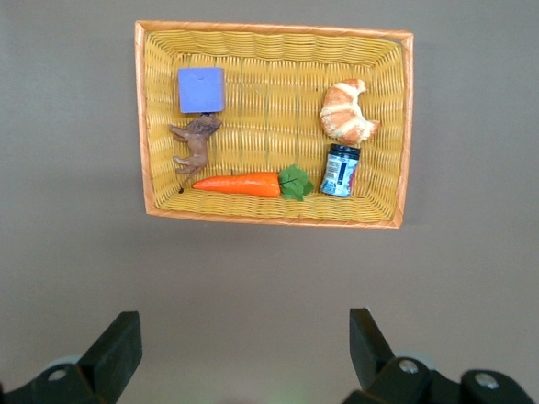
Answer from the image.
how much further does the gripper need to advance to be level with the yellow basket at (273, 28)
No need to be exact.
Roughly 36 centimetres.

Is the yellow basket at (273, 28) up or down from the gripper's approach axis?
Up.

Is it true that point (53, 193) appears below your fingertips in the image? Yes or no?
No.

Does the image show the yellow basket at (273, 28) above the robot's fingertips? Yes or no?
Yes.

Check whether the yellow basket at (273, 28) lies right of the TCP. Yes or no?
yes

